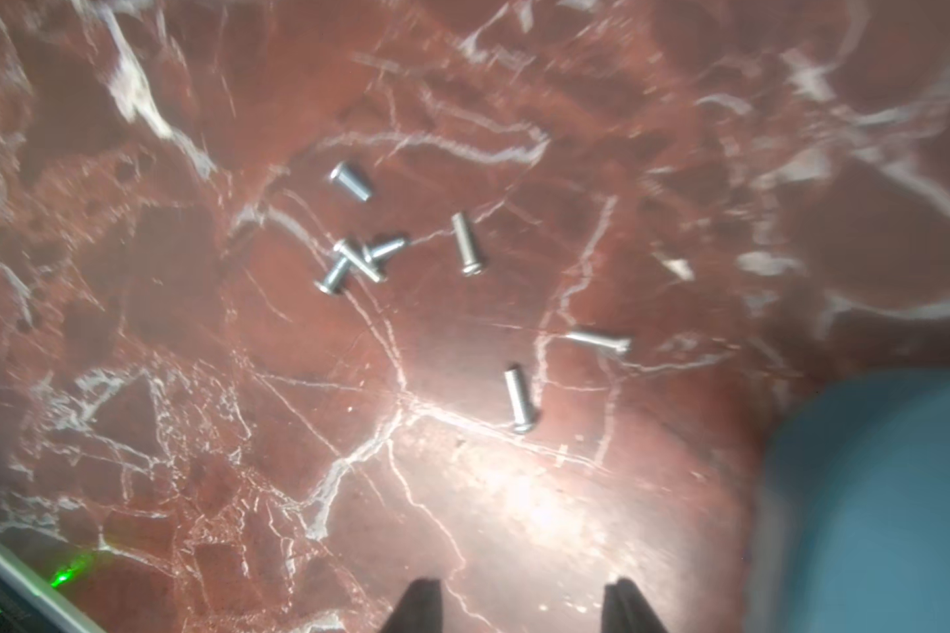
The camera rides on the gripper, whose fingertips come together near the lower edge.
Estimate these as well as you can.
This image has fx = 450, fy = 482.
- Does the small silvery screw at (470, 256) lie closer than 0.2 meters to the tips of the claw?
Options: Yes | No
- Yes
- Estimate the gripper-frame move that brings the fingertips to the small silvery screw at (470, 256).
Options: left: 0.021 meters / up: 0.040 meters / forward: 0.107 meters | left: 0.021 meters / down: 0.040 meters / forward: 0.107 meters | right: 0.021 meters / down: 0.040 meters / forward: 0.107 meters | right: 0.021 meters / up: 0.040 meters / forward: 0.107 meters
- left: 0.021 meters / up: 0.040 meters / forward: 0.107 meters
